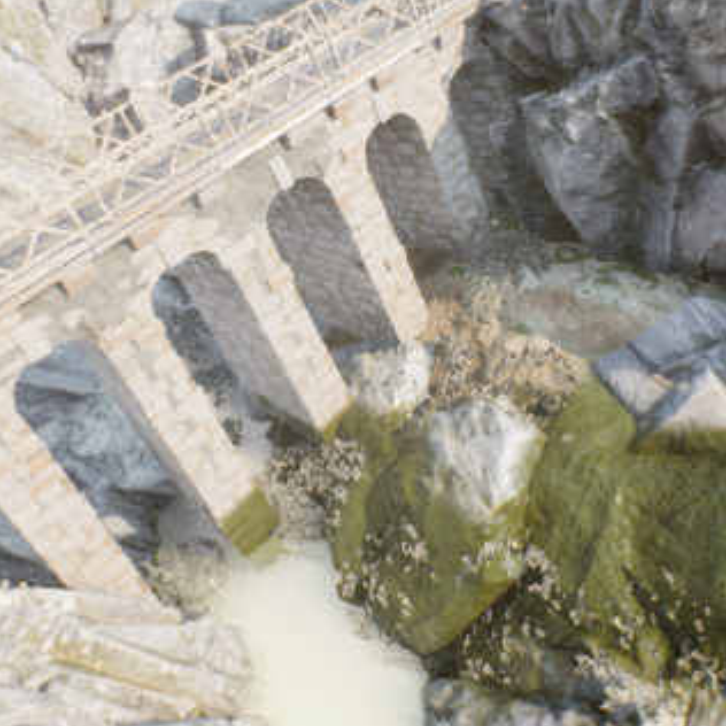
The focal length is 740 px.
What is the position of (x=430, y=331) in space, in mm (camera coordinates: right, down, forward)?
(1724, -919, 19076)

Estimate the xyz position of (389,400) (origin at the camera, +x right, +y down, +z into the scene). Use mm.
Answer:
(607, 756, 17832)

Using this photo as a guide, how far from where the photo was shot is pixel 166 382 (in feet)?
50.0

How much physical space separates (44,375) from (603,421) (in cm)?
1515

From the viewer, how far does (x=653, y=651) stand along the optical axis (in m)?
12.2

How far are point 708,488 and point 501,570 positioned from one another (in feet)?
12.5

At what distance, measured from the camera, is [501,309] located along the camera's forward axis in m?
18.1

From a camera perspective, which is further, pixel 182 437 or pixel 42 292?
pixel 182 437

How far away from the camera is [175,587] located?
1782cm

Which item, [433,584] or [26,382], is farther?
[26,382]

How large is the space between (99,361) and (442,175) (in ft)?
30.6

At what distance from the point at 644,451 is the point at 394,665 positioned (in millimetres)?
6037

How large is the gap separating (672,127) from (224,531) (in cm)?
1310

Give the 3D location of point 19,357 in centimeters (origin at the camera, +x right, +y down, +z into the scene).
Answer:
(-621, -18, 1331)

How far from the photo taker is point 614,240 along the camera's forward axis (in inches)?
693

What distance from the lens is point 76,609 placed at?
14.3m

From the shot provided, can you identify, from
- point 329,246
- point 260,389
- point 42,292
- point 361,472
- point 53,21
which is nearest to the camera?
point 42,292

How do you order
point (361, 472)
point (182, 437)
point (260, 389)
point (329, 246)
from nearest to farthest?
1. point (182, 437)
2. point (361, 472)
3. point (329, 246)
4. point (260, 389)

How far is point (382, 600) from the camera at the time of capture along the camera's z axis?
1489 centimetres

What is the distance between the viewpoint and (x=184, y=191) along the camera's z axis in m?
14.0

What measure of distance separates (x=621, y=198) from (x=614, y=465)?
6302mm

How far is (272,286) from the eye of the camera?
16009 millimetres

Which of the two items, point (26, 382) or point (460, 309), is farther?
point (26, 382)
